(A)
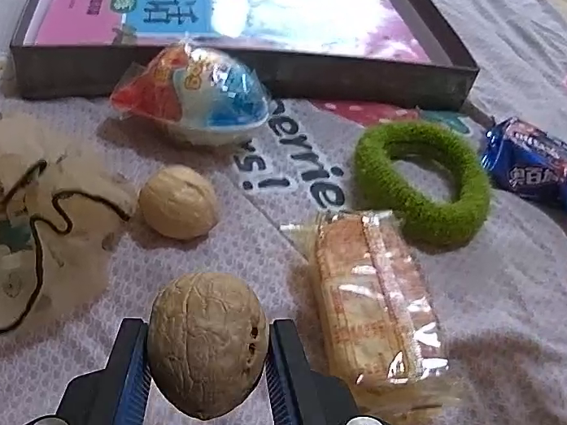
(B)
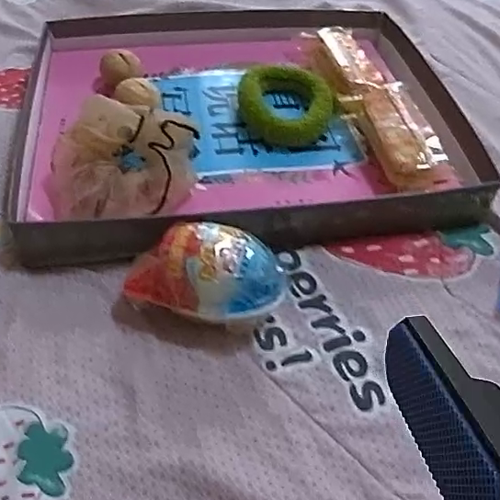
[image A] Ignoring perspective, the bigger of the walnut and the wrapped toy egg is the wrapped toy egg.
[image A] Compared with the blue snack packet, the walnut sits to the left in the photo.
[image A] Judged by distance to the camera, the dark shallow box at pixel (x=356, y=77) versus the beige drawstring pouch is farther.
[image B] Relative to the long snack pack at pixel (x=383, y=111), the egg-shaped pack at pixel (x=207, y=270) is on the left in the image.
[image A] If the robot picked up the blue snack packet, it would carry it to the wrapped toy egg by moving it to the left in the frame.
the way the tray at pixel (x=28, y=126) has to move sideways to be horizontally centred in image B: right.
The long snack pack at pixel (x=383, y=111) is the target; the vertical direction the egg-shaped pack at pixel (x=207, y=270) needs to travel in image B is up.
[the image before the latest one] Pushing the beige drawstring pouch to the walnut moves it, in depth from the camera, closer
